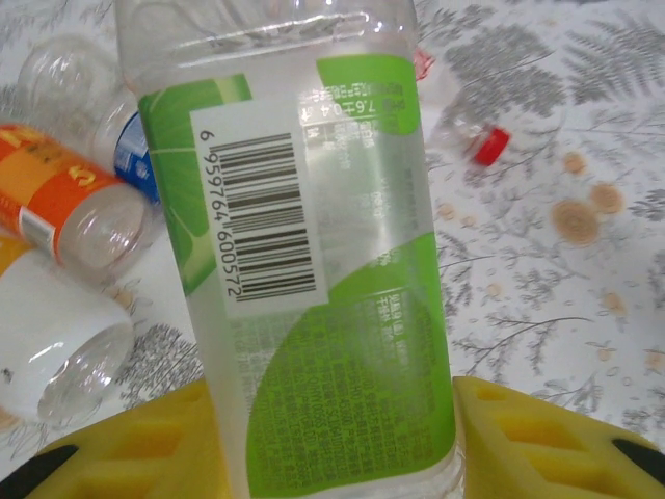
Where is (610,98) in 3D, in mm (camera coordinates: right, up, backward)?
(254, 141, -371)

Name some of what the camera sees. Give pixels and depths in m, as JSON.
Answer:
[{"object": "orange-labelled bottle", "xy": [62, 191], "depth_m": 0.210}, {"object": "green label", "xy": [333, 313], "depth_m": 0.067}]

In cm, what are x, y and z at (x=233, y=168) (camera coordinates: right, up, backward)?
(-1.6, 1.3, -6.4)

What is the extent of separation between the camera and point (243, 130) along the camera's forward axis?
0.063 meters

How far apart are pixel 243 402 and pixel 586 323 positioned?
0.299 metres

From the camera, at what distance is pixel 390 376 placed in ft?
0.225

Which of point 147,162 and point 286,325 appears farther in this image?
point 147,162

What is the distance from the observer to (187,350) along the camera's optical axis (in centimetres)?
25.1

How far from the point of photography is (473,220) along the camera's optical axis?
30.8 cm

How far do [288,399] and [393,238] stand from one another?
0.032 meters

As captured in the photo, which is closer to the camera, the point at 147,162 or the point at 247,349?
the point at 247,349

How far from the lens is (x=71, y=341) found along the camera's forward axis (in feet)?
0.605

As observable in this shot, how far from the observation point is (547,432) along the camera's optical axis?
7.1 centimetres

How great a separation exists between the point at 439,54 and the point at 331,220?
1.165 feet

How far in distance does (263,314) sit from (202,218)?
0.72 inches

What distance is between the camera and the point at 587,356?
28.3cm

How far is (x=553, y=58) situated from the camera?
37.9 cm

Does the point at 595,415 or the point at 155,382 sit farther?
the point at 595,415
